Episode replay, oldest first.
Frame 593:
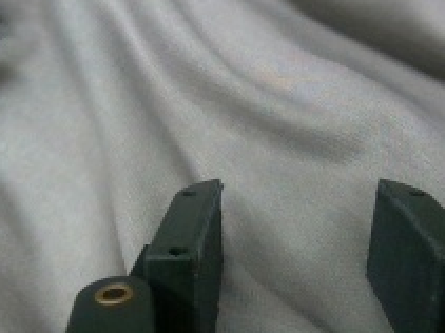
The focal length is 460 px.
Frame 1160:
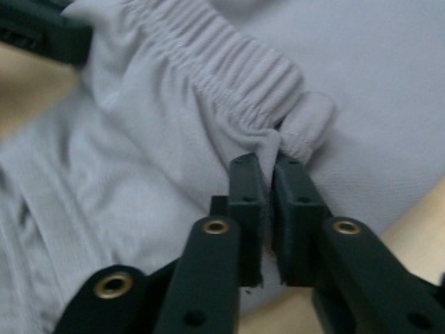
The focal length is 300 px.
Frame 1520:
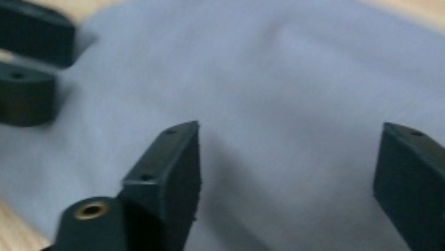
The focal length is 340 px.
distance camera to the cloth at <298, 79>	18.3 cm.
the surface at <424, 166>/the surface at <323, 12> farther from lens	The surface at <323, 12>.
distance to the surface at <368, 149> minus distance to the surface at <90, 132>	-3.7 cm.
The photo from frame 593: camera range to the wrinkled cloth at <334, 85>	12.1 cm.
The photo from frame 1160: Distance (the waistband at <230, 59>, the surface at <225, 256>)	7.3 cm.
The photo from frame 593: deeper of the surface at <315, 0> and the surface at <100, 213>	The surface at <315, 0>.
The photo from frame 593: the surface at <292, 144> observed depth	11.6 cm.
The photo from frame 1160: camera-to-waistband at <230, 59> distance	10.7 cm.
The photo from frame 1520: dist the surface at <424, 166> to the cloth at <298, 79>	11.5 cm.
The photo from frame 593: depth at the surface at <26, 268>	11.1 cm.
